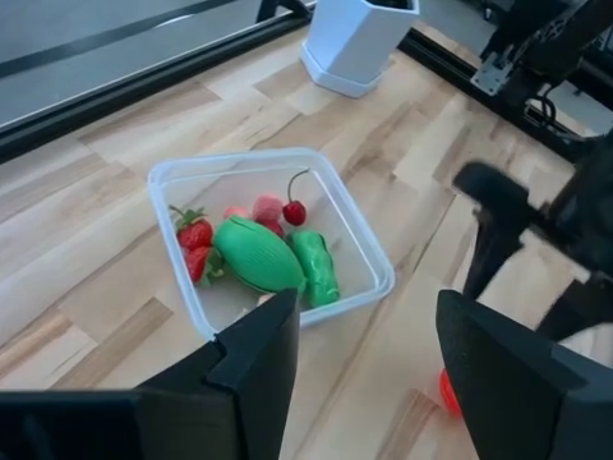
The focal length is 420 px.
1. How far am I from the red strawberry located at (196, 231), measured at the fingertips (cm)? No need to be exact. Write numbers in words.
Twenty-nine centimetres.
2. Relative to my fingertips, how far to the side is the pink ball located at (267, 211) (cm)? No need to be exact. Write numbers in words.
Seven centimetres left.
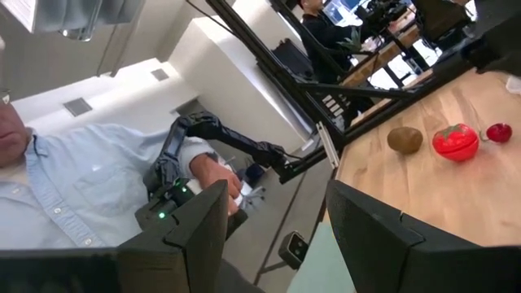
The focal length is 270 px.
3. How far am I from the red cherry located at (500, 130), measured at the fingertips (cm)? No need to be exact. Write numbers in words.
Forty centimetres.
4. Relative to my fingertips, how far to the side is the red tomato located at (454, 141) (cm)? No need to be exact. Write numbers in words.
Twenty-seven centimetres right.
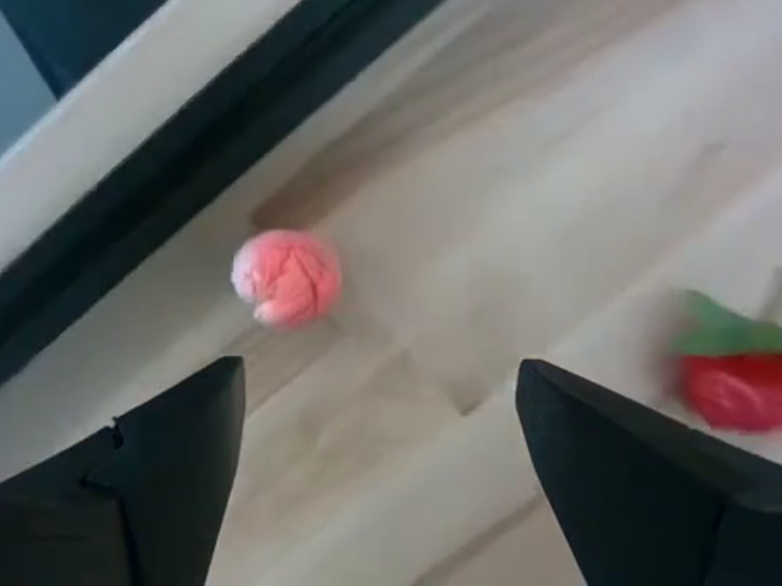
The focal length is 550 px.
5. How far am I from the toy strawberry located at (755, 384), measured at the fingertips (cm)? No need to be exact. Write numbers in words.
Twelve centimetres.
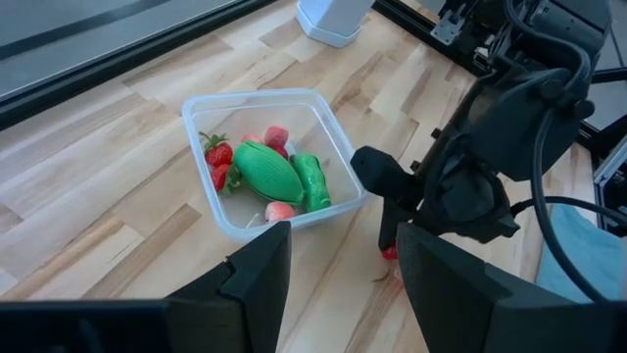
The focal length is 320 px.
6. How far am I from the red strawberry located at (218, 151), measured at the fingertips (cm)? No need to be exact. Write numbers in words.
Twenty-eight centimetres.
